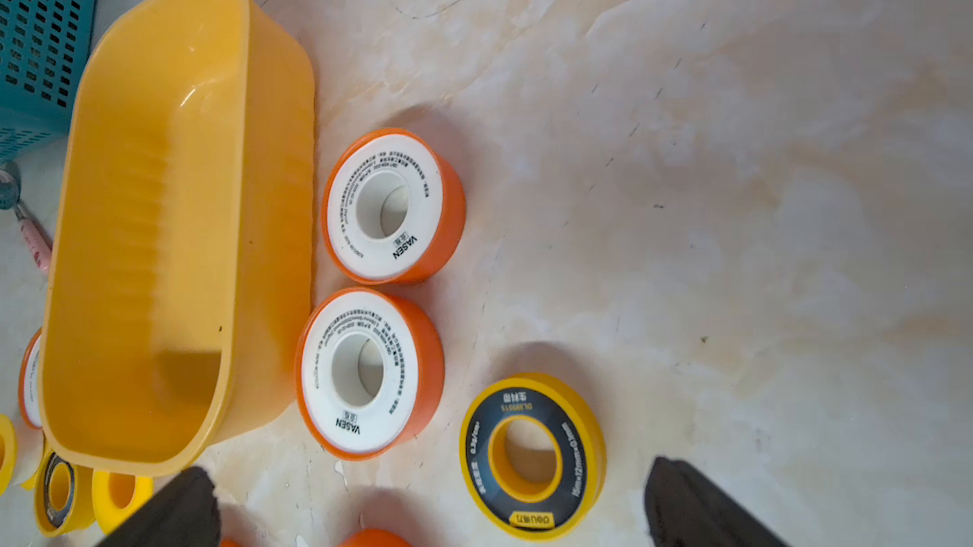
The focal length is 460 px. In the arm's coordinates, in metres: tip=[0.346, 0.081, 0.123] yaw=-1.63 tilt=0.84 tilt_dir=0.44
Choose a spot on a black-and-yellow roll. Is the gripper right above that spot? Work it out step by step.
Black-and-yellow roll: at (580, 449)
Going straight down, the gripper lands at: (554, 430)
Error right in the image ≈ 0.009 m
Error up in the image ≈ -0.005 m
Image right, in the arm's axes = (cos(yaw), sin(yaw)) = (cos(-1.63), sin(-1.63)) = (-0.059, -0.998)
Image up, in the arm's axes = (-sin(yaw), cos(yaw)) = (0.998, -0.059)
Move = error right × image right + error up × image up = 0.009 × (-0.059, -0.998) + (-0.005) × (0.998, -0.059) = (-0.006, -0.009) m
Goal = tip + move = (0.346, 0.081) + (-0.006, -0.009) = (0.340, 0.072) m
Distance to move = √((-0.006)² + (-0.009)²) = 0.011 m
Lined up (within 0.02 m)? 0.011 < 0.02, so yes
